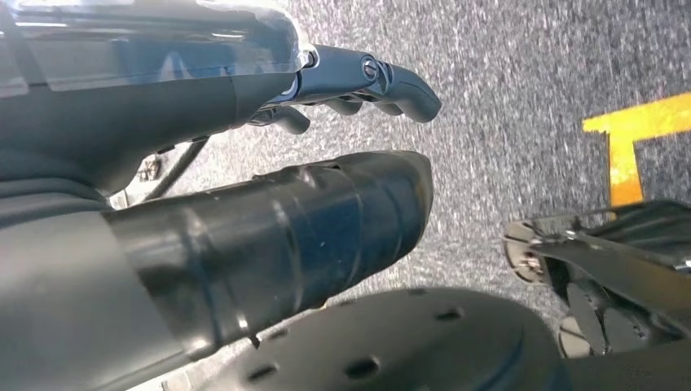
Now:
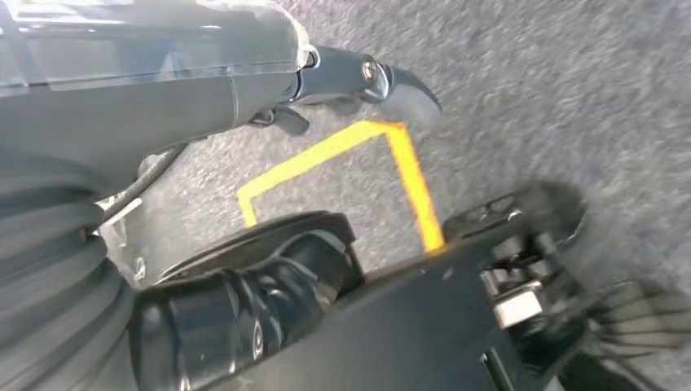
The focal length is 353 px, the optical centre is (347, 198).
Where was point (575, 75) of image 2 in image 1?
out of view
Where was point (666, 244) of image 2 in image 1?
out of view
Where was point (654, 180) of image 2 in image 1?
out of view
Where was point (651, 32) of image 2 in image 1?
out of view
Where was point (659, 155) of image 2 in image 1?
out of view
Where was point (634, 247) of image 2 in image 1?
out of view
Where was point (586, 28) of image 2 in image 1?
out of view
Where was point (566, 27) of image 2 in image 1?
out of view
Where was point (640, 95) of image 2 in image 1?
out of view
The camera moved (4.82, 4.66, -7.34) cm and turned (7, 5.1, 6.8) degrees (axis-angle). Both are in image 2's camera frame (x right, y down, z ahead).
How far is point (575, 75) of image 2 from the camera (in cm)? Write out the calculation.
In image 1: out of view, so can't triangulate
Depth by eye ~ 40.7 cm
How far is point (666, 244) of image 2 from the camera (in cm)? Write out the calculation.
In image 1: out of view, so can't triangulate
Depth by eye ~ 38.1 cm
